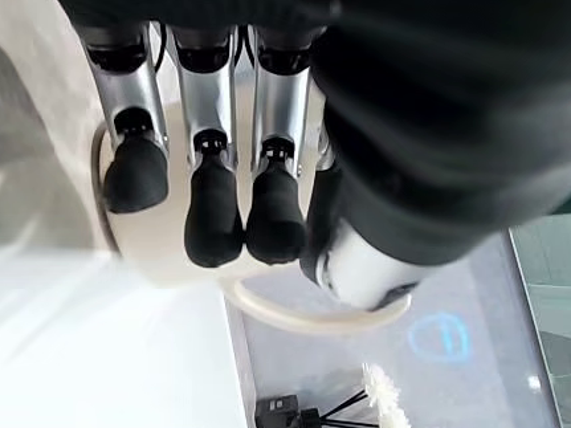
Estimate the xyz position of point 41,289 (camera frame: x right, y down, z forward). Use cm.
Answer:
(-7.1, 2.2, 11.6)

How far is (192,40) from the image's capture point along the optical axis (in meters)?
0.110

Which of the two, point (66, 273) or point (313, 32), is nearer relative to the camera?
point (313, 32)

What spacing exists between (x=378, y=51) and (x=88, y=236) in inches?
5.14

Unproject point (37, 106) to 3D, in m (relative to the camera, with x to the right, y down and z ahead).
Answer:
(-0.078, -0.034, 0.125)

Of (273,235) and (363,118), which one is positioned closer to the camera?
(363,118)

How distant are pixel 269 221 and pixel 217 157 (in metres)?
0.037

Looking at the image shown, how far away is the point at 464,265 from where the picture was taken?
50.5 centimetres

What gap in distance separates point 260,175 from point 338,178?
41mm

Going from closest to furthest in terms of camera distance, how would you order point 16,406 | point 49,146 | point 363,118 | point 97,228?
point 363,118 → point 16,406 → point 49,146 → point 97,228

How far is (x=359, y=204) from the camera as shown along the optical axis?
8.8 centimetres

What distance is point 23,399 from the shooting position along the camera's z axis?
0.347ft

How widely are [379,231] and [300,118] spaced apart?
0.198 ft

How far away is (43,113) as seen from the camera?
12.8 cm

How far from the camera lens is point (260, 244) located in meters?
0.122

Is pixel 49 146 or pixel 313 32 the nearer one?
pixel 313 32

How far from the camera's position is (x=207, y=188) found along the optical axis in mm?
135

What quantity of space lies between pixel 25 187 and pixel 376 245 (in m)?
0.097

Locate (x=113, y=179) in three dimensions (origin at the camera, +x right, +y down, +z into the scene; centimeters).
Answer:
(-4.9, -1.0, 11.4)

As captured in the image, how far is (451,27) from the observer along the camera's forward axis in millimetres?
50

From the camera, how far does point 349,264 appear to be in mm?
115

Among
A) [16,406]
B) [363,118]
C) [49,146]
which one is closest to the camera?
[363,118]

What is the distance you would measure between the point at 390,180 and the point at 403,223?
11 mm
